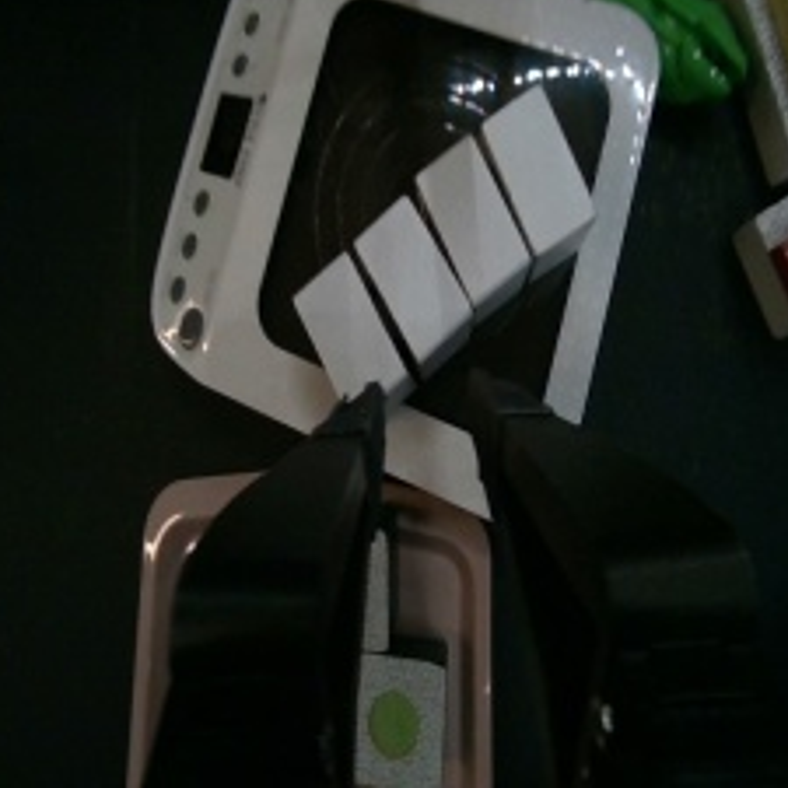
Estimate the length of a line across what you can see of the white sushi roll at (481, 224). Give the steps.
True size ≈ 2.2 cm
Opposite edges: (443, 242), (510, 211)
Size in the image = sqrt((510 - 443)^2 + (242 - 211)^2) = 74 px
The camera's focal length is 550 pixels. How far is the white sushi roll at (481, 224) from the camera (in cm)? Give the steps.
Distance from the camera = focal length * true size / size in the image = 550 * 2.2 / 74 = 16.4 cm
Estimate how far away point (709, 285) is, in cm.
22.2
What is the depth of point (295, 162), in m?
0.217
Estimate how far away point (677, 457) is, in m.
0.216
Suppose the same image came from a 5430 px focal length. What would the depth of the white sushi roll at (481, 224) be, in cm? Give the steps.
Distance from the camera = focal length * true size / size in the image = 5430 * 2.2 / 74 = 161.4 cm
